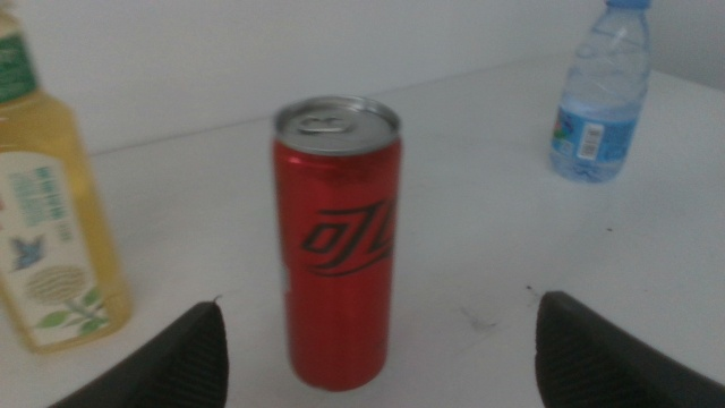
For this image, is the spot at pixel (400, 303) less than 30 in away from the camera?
yes
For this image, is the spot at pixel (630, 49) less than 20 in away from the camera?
yes
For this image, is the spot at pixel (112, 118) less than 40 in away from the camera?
yes
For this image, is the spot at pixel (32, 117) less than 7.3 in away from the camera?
no
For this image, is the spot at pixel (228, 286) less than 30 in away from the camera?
yes
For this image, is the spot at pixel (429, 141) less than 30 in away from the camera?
yes
